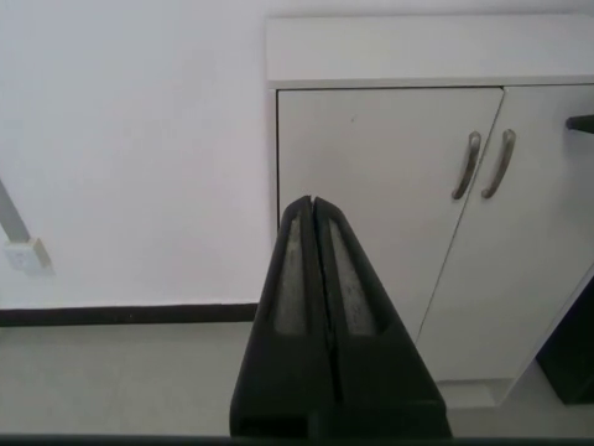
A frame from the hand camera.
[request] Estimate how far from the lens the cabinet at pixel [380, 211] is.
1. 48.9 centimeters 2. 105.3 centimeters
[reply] 1
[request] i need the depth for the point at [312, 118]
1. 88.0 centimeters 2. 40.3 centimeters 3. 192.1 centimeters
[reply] 2
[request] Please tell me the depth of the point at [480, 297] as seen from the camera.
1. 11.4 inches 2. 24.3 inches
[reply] 2
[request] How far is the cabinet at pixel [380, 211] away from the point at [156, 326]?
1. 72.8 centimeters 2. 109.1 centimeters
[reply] 1
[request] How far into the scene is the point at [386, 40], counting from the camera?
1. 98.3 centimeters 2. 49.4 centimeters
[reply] 2
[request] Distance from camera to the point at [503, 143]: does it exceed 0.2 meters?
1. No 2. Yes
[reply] 2
